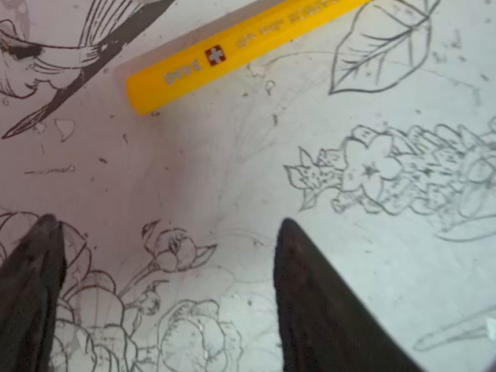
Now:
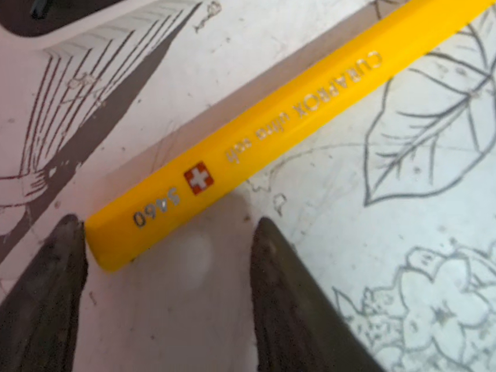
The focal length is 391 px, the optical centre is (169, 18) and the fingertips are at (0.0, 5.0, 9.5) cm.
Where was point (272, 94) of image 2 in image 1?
[274, 6]
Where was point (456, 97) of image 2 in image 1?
[403, 28]
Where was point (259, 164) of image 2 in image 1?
[259, 52]
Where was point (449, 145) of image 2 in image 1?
[393, 60]
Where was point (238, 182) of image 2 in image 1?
[242, 64]
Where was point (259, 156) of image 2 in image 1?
[259, 46]
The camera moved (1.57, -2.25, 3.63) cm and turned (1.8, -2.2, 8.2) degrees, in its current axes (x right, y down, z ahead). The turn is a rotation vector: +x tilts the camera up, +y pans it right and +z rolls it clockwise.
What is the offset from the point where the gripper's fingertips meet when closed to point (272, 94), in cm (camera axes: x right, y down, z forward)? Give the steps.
In image 1: (274, 6)
Lens distortion: small
Corrected for the turn = (274, 6) rotated by (-1.8, 2.2, -8.2) degrees = (288, 2)
Disparity in y = 2 - 94 = -92 px
Pixels from centre = 2 - 18 = -16 px
Depth = (focal length * move down - pixels from centre * move ahead) / disparity = (391 * (-2.25) - (-16) * 3.63) / (-92) = (-879.75 - (-58.08)) / (-92) = -821.67 / (-92) = 8.9 cm
Right of the camera = (x - centre x) * depth / focal length = (272 - 169) * 8.9 / 391 = 2.3 cm
Down from the camera = (y - centre y) * depth / focal length = (94 - 18) * 8.9 / 391 = 1.7 cm
From the fingertips = (right, down, depth) - fingertips = (2.3, 1.7, 8.9) - (0.0, 5.0, 9.5) = (2.3, -3.3, -0.6) cm
Is that point where the fingertips would close? no
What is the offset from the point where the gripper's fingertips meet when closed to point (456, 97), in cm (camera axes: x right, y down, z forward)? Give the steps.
In image 1: (403, 28)
Lens distortion: small
Corrected for the turn = (403, 28) rotated by (-1.8, 2.2, -8.2) degrees = (424, 5)
Disparity in y = 5 - 97 = -92 px
Pixels from centre = 5 - 18 = -13 px
Depth = (focal length * move down - pixels from centre * move ahead) / disparity = (391 * (-2.25) - (-13) * 3.63) / (-92) = (-879.75 - (-47.19)) / (-92) = -832.56 / (-92) = 9.0 cm
Right of the camera = (x - centre x) * depth / focal length = (456 - 169) * 9.0 / 391 = 6.6 cm
Down from the camera = (y - centre y) * depth / focal length = (97 - 18) * 9.0 / 391 = 1.8 cm
From the fingertips = (right, down, depth) - fingertips = (6.6, 1.8, 9.0) - (0.0, 5.0, 9.5) = (6.6, -3.2, -0.5) cm
Is that point where the fingertips would close? no
